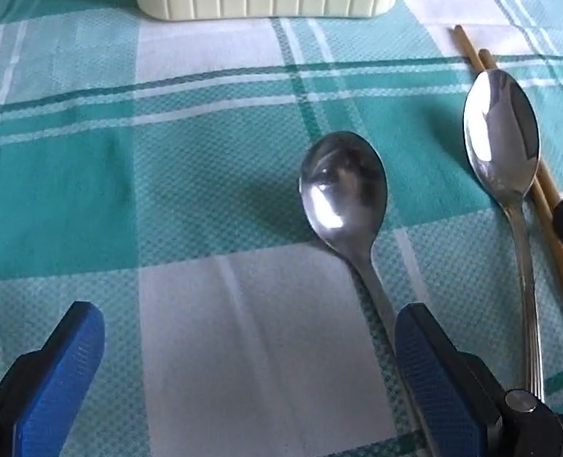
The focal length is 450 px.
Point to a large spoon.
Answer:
(502, 144)

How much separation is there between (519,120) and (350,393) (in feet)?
0.471

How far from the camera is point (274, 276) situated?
0.522 ft

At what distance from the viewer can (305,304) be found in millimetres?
154

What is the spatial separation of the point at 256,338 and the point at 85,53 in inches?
7.01

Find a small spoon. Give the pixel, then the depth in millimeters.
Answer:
[343,196], 162 millimeters

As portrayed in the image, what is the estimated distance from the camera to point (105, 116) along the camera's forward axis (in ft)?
0.633

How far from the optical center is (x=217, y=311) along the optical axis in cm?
15.1

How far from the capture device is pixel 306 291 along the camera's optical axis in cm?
15.7

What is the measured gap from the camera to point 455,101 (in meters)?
0.214

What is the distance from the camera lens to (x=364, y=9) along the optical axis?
0.239 m

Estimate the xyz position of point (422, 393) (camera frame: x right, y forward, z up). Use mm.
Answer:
(34, 99, -40)

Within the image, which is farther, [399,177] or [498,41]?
[498,41]

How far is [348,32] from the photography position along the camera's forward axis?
0.238m

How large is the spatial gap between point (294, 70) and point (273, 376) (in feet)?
0.483

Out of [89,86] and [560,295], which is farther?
[89,86]

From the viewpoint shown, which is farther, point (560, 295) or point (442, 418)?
point (560, 295)

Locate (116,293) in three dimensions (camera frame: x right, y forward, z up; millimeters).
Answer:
(-58, 151, -24)

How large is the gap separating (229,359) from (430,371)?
0.070 meters
